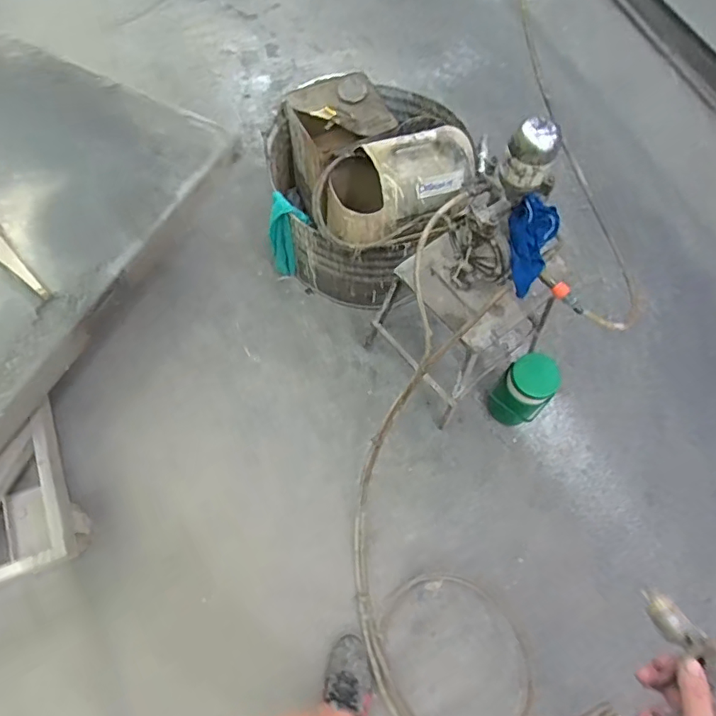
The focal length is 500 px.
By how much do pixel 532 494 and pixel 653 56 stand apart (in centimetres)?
154.9

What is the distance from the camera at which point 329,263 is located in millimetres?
1344

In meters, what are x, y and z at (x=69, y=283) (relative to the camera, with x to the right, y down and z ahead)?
(-0.609, -0.158, 1.059)

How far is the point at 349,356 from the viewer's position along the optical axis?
1461 millimetres

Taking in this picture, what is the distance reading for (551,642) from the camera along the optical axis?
1.14m

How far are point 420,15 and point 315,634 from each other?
1.96m

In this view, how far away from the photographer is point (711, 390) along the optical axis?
142.8 cm

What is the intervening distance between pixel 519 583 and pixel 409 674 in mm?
335

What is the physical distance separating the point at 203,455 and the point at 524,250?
964 mm

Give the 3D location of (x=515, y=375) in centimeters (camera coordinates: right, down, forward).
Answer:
(37.3, 4.1, 119.5)

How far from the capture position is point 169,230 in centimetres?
148.0

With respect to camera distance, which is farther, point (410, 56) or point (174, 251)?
point (410, 56)

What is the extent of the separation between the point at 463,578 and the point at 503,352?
617 mm

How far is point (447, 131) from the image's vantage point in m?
1.12

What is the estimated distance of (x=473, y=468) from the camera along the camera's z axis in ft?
4.42

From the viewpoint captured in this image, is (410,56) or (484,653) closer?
(484,653)

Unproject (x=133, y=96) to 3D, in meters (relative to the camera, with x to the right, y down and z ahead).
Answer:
(-0.565, -0.658, 1.266)

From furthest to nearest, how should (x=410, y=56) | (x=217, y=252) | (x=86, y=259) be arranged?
(x=410, y=56) > (x=217, y=252) > (x=86, y=259)

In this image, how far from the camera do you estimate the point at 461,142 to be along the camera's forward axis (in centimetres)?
114.3

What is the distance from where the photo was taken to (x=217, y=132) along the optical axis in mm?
1226

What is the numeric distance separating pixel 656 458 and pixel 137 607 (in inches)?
54.81

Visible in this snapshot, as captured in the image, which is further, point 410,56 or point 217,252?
point 410,56

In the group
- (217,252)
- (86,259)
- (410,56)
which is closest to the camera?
(86,259)
